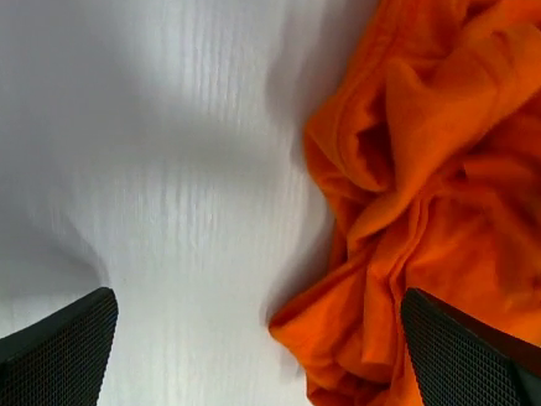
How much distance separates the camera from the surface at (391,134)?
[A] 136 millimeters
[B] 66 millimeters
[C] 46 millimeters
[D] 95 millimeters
A

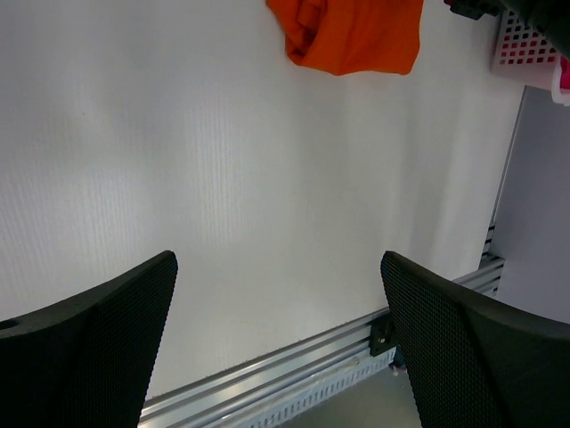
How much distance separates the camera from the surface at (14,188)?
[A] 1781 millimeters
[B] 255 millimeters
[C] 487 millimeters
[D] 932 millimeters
B

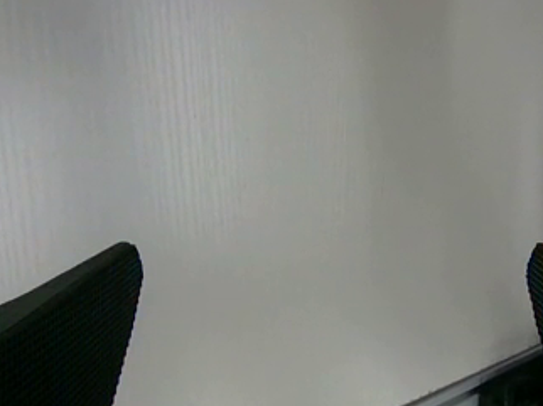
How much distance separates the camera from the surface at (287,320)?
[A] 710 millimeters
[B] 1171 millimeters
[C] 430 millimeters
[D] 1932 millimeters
C

